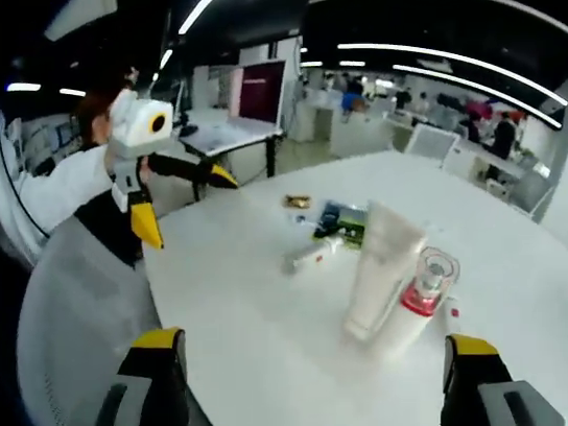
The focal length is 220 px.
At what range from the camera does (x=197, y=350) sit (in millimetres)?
239

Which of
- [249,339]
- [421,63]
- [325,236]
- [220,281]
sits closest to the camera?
[249,339]

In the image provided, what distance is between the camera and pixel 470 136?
2838mm

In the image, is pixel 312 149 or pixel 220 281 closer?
pixel 220 281

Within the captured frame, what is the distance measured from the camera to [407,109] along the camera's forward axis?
351.5cm

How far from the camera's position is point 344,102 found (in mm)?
2790

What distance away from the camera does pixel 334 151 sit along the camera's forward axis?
3.10 meters

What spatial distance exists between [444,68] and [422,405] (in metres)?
5.08

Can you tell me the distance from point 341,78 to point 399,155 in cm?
404.0

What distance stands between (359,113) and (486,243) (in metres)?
2.64

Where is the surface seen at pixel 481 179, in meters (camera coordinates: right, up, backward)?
(2.317, 0.486, -1.838)

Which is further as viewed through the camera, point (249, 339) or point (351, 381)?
point (249, 339)

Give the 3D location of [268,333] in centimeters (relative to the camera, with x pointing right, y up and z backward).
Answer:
(-2.5, -15.9, -26.3)

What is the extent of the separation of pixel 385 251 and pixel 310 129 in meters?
3.89

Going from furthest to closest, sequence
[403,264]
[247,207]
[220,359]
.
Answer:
[247,207] → [220,359] → [403,264]

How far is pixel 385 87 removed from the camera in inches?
146.97

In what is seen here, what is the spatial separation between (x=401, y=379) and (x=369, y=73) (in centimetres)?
511.1

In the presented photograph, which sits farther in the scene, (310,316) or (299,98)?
(299,98)

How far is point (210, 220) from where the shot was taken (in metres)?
0.49

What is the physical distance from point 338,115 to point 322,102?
599 mm

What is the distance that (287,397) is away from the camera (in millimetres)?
187

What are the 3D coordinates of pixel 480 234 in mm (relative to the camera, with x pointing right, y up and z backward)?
(540, -46, -432)

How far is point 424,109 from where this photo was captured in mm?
3452
